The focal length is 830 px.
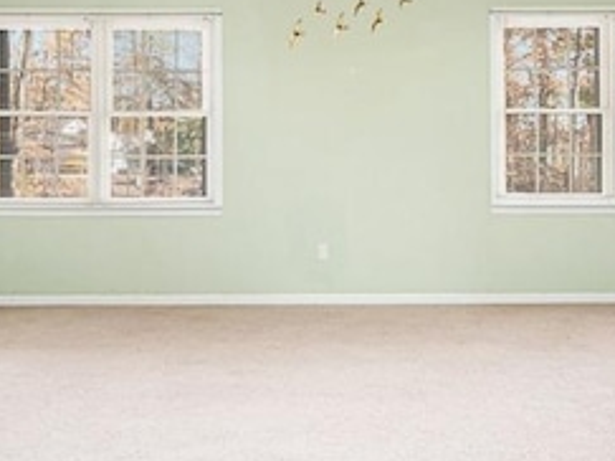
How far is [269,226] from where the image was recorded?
21.2 ft

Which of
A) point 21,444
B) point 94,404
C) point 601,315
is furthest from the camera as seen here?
point 601,315

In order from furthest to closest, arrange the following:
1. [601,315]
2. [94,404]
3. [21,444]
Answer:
[601,315] → [94,404] → [21,444]

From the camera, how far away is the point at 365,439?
2.93m

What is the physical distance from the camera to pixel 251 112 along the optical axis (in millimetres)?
6442

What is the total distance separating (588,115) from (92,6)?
3.97 m

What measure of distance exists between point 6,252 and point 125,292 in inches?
38.5

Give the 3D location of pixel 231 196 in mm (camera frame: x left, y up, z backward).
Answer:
(581, 268, -6472)

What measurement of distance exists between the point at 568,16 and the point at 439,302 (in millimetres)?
2445

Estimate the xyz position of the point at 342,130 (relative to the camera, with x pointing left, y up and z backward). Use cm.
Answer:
(-28, 78, -643)

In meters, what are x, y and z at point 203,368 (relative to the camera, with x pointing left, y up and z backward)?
(0.51, -0.69, -4.18)

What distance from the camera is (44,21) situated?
657cm

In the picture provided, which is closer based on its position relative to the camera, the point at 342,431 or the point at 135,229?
the point at 342,431

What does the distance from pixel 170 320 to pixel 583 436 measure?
136 inches

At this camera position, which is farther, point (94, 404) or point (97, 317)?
point (97, 317)

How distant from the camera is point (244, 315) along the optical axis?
5.96 meters

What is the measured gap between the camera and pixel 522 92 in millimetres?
6433

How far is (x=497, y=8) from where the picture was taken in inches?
249

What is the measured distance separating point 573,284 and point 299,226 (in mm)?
2179

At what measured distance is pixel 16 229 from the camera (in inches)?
258

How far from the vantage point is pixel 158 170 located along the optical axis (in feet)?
21.6

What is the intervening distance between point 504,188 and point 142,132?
288 centimetres
